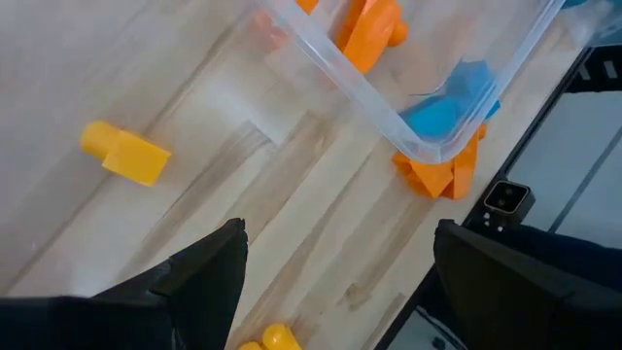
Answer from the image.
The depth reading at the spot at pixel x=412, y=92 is 0.36m.
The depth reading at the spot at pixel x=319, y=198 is 0.34m.
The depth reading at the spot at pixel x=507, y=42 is 0.41m.
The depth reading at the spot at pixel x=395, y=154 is 0.37m.
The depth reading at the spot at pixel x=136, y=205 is 0.27m.
